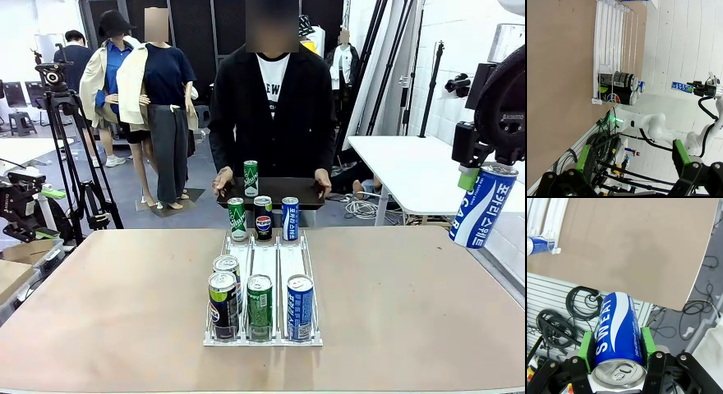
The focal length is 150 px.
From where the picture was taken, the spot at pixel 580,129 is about 19.1 inches away.
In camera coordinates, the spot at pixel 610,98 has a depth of 20.2 inches.
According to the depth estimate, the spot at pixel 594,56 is 18.9 inches from the camera.
